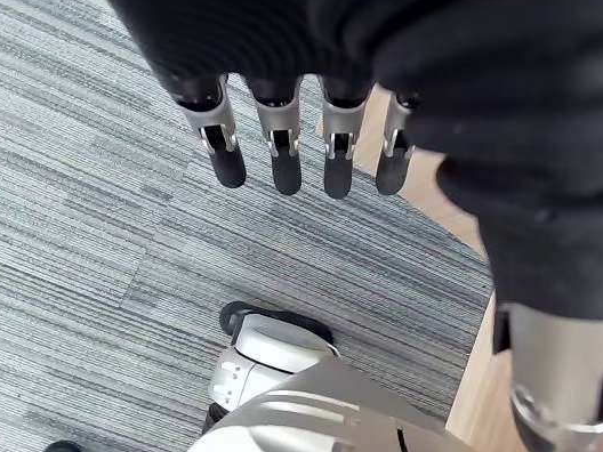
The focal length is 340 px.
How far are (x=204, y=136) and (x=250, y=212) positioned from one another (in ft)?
1.50

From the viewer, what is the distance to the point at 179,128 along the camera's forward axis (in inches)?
23.93

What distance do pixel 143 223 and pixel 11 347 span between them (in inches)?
10.26

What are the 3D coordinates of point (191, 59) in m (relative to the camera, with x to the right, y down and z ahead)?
(-0.021, -0.032, 0.072)

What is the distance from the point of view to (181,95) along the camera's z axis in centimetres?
11.1

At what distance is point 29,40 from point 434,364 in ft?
2.85

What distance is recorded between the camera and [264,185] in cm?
60.8

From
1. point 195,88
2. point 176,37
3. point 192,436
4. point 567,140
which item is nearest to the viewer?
point 567,140

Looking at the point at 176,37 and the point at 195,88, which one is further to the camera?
the point at 195,88

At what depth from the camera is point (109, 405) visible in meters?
0.53

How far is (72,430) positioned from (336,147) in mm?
616

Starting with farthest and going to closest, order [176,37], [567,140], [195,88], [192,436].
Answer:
[192,436] → [195,88] → [176,37] → [567,140]

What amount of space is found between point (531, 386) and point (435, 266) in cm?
60.0

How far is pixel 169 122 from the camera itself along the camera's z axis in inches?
23.94

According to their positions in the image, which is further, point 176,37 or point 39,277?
point 39,277

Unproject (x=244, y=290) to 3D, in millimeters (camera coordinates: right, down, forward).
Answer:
(-93, 108, 578)

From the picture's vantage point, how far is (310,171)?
2.036 feet

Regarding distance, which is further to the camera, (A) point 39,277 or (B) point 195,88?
(A) point 39,277

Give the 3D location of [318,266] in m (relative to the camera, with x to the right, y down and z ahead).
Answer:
(0.030, 0.071, 0.597)

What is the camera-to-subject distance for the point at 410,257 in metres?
0.62

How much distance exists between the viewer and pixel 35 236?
561 millimetres

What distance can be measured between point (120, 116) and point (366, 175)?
41.9cm

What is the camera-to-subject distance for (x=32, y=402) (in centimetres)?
52.3
